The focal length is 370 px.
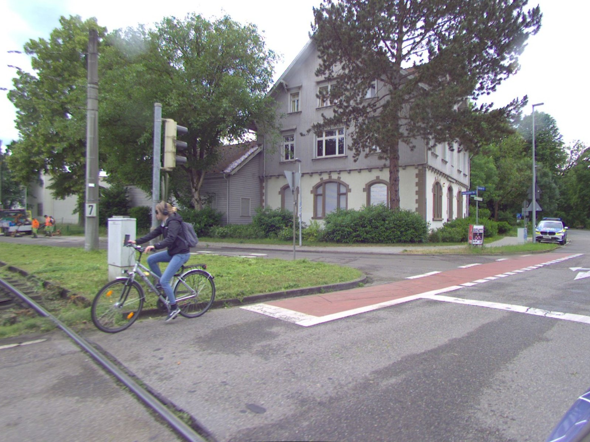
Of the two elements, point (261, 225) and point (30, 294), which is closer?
point (30, 294)

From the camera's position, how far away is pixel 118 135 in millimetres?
25440

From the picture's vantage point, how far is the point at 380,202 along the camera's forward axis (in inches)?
828

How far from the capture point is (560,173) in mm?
61858

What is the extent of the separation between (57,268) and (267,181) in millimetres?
20422

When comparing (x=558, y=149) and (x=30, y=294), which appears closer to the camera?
(x=30, y=294)

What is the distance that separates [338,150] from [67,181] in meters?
28.9

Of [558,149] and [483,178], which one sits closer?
[483,178]

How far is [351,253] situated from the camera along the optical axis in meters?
16.8

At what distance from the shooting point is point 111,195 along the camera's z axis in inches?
1264

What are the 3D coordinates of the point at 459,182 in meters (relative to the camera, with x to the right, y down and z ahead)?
(14.46, -3.22, 32.06)

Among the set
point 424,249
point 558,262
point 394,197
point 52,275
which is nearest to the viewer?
point 52,275

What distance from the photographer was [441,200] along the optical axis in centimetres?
2684

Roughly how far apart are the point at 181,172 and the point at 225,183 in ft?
13.5

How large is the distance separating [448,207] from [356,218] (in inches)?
473

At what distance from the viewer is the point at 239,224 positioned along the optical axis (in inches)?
996

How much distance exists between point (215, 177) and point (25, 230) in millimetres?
18792

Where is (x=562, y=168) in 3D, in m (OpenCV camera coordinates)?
(45.59, -8.54, 62.13)

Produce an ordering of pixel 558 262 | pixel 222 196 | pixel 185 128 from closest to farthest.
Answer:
pixel 185 128 → pixel 558 262 → pixel 222 196

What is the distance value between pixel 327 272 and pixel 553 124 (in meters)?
70.2

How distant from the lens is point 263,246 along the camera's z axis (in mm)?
19669

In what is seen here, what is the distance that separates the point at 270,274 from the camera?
336 inches

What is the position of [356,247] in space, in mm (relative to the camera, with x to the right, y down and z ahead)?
(3157, 1281, 18615)
